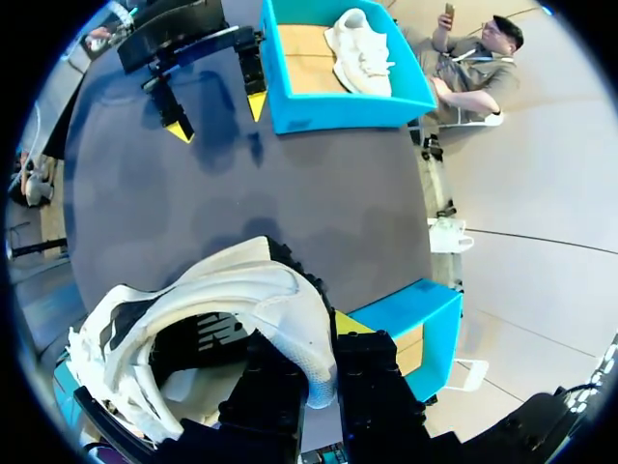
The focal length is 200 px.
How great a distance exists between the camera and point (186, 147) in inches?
11.82

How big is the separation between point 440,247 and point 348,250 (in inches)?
52.58

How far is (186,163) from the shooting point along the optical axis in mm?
305

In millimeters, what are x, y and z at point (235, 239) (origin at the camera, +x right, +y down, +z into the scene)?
(-163, 3, 353)

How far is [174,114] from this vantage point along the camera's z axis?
0.147m

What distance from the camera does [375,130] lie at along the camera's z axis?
0.417 metres

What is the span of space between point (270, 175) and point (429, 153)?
152.7cm

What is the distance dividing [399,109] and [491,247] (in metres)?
1.465

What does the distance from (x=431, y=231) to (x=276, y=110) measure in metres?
1.524

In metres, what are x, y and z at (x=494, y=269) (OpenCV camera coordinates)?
(1.367, 0.250, 1.176)

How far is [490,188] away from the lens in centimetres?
102.8

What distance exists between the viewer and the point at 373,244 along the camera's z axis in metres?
0.444

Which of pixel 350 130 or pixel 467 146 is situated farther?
pixel 467 146

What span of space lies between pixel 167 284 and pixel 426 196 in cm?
168.2

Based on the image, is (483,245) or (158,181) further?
(483,245)

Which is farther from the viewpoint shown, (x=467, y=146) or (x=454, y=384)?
(x=454, y=384)

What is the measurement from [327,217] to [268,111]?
25.1 cm

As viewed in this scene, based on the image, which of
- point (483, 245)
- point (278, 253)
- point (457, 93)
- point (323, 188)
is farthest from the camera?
point (483, 245)

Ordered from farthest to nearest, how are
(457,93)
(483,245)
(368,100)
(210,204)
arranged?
(483,245) → (457,93) → (210,204) → (368,100)

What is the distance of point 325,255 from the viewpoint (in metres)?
0.412

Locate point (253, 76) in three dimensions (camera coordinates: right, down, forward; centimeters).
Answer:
(-6.6, -15.2, 13.9)

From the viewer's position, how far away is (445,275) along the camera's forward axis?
1.649 m

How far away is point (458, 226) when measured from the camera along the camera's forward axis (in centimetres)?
129.3
